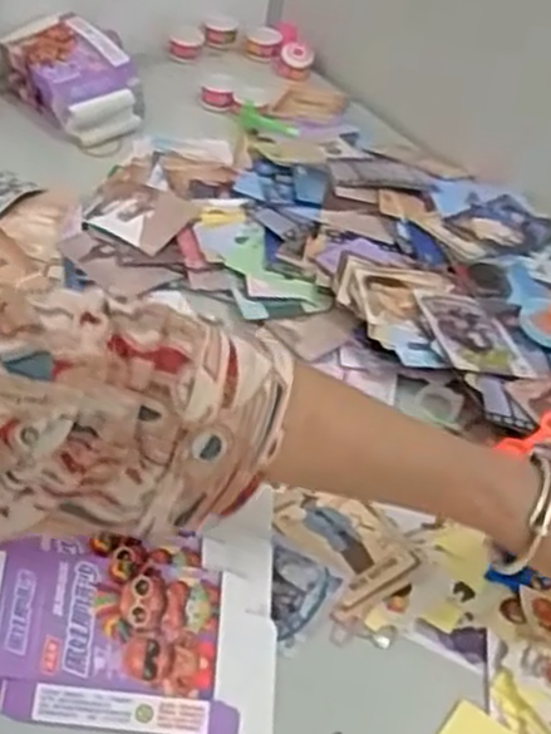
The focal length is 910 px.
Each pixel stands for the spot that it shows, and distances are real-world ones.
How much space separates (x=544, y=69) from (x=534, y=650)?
57.3 cm

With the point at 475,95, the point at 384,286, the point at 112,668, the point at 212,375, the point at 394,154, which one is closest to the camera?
the point at 212,375

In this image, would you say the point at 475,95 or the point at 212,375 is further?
the point at 475,95

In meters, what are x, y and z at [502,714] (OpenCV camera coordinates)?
(0.113, 0.175, 0.462)

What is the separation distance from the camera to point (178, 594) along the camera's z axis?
0.457m

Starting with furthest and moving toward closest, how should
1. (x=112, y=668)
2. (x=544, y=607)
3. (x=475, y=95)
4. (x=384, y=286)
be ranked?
(x=475, y=95), (x=384, y=286), (x=544, y=607), (x=112, y=668)

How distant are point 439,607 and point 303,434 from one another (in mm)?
168

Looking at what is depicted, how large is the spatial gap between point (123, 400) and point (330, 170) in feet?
1.576

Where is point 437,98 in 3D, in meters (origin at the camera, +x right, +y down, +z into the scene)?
(0.157, -0.264, 0.944)

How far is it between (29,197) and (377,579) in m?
0.412

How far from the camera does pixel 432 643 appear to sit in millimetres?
491

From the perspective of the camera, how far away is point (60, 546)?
17.98 inches

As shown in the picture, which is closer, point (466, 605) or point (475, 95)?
point (466, 605)

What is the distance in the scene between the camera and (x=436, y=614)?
49.5 centimetres

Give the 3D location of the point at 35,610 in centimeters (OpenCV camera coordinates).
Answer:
(-12.1, 12.3, 44.1)

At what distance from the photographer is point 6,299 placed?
1.086 feet

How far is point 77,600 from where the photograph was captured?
0.446 m

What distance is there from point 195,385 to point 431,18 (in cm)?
61.9

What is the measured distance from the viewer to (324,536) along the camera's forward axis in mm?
526

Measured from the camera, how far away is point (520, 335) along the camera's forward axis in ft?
2.157

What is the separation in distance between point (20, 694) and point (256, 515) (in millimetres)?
156

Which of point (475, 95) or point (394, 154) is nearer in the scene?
point (394, 154)

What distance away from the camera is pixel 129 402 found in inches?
14.09
